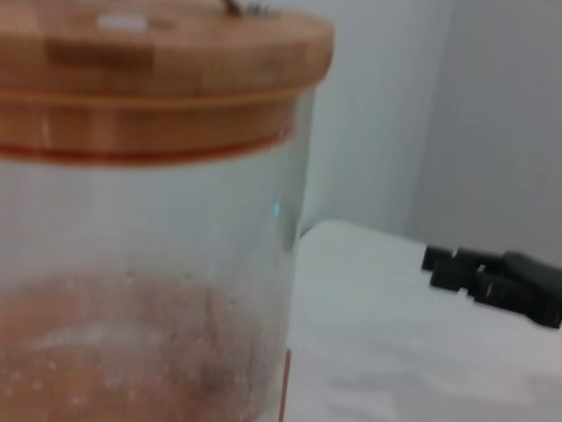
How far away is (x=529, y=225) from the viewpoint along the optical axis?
3.688 ft

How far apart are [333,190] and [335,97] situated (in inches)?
5.22

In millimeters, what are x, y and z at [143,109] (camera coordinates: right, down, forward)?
(-32, -24, 152)

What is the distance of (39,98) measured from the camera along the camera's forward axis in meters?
0.147

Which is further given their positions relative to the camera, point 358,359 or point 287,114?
point 358,359

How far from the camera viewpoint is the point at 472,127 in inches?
43.81

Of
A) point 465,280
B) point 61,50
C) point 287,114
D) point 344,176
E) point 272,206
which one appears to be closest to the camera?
point 61,50

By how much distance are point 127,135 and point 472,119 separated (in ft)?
3.371

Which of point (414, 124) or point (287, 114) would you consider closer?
point (287, 114)

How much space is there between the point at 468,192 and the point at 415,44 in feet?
1.044

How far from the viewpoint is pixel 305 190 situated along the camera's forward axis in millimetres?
738

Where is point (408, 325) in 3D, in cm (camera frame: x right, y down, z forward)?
(11.7, 10.5, 60.1)

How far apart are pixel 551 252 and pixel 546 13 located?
0.392 metres

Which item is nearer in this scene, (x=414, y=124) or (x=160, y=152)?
(x=160, y=152)

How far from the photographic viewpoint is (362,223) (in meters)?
0.966

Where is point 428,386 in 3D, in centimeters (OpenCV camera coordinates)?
(11.6, 13.8, 52.1)

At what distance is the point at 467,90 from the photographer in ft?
3.601

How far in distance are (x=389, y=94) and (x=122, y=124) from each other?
800 mm

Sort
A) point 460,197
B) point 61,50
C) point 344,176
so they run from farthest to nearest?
point 460,197 → point 344,176 → point 61,50

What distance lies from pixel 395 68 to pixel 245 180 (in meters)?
0.405

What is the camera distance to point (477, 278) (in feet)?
1.506

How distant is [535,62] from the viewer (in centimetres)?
104.0

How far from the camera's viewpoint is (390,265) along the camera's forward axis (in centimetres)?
71.2
